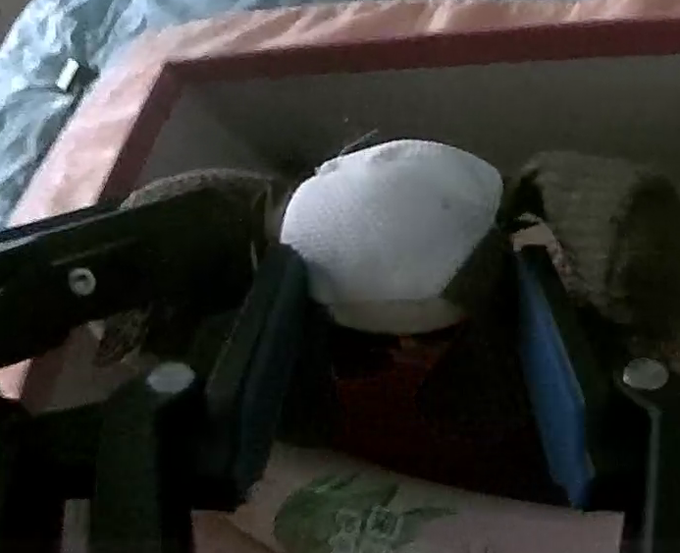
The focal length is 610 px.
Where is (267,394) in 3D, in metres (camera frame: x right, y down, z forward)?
(-0.011, 0.018, 0.091)

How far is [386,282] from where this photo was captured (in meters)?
0.113

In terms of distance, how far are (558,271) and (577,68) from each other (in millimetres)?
68

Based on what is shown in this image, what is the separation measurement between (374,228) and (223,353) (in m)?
0.039

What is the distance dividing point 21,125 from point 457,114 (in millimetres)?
652

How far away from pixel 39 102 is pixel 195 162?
0.555m

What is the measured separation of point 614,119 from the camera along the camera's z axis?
0.504ft

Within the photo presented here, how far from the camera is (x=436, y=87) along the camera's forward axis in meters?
0.170

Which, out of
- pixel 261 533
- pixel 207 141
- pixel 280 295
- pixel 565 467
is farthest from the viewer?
pixel 207 141

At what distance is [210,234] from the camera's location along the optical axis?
12.8 centimetres

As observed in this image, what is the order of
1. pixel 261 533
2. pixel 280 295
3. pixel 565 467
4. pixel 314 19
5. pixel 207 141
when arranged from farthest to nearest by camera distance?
pixel 314 19, pixel 207 141, pixel 261 533, pixel 280 295, pixel 565 467

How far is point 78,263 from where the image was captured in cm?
10.4

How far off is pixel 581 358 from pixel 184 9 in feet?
1.744

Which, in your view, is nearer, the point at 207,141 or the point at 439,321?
the point at 439,321

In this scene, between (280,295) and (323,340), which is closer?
(280,295)

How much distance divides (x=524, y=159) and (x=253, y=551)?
0.145 meters

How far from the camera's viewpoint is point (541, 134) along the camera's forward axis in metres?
0.171

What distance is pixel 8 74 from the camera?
30.76 inches

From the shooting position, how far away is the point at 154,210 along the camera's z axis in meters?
0.120

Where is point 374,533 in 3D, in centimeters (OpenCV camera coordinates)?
(0.7, 6.6, 14.3)

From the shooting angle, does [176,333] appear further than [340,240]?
Yes

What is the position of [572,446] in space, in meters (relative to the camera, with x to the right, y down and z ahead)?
(0.030, 0.024, 0.075)

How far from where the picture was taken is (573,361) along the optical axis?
8.2 cm
